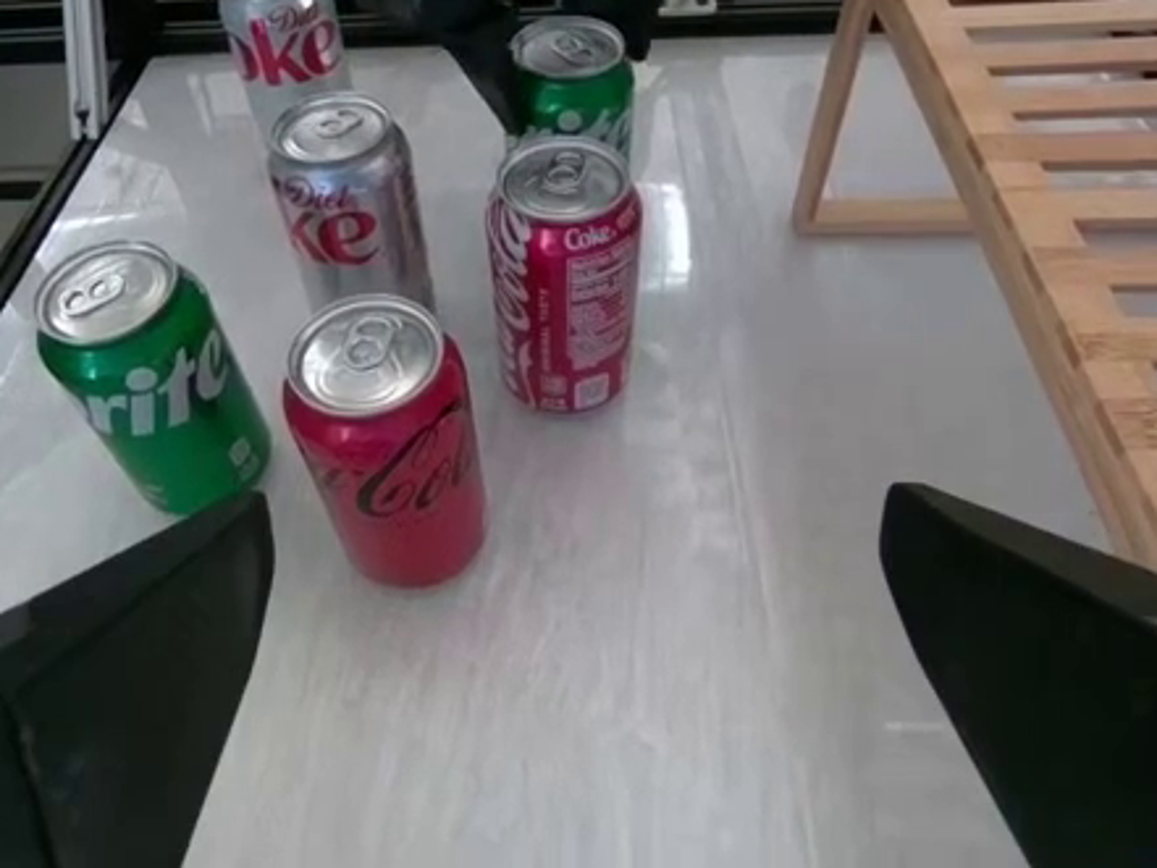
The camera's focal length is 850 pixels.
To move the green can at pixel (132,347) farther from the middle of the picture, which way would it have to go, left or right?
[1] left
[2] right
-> 1
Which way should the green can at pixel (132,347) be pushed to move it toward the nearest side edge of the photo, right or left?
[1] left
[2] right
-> 1
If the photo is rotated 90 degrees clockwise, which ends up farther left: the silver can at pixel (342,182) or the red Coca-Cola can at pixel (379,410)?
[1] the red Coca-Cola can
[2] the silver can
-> 1
